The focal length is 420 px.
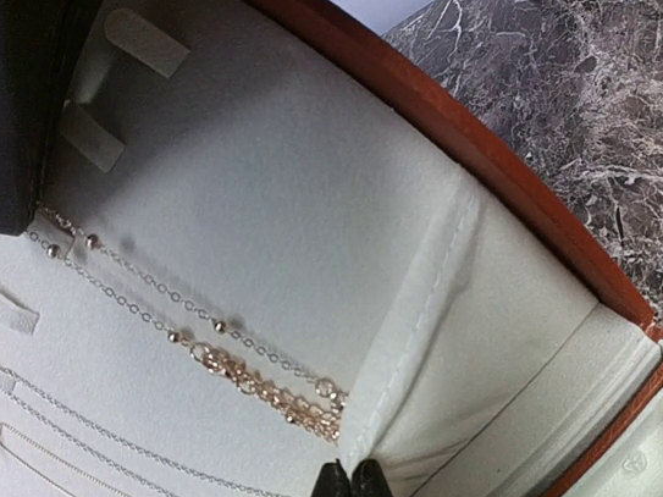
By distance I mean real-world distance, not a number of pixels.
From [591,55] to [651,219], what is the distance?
0.456ft

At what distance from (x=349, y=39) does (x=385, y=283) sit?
52 millimetres

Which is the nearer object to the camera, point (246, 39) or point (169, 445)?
point (246, 39)

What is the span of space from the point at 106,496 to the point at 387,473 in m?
0.089

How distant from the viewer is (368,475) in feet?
0.263

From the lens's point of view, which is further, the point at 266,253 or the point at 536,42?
the point at 536,42

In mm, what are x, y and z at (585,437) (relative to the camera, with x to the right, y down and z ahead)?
(61, 45, 80)

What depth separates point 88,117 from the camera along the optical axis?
0.259ft

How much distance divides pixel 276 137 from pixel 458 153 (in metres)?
0.037

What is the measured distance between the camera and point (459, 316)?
0.312 feet

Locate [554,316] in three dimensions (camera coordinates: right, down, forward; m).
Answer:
(0.057, 0.017, 0.096)

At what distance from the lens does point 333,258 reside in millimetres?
91

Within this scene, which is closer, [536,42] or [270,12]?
[270,12]

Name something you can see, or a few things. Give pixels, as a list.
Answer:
- gold chain (260, 382)

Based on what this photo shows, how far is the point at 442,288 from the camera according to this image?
92 mm

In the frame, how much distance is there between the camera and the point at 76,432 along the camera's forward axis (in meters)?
0.099

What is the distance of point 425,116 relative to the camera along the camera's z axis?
7.8cm

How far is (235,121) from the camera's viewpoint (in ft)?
0.271
